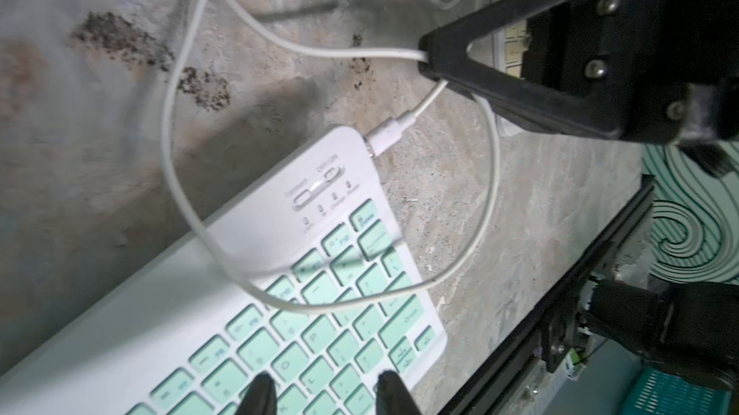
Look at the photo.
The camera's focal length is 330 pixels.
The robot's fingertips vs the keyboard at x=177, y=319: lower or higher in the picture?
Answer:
lower
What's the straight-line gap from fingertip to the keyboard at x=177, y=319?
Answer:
6.9 cm
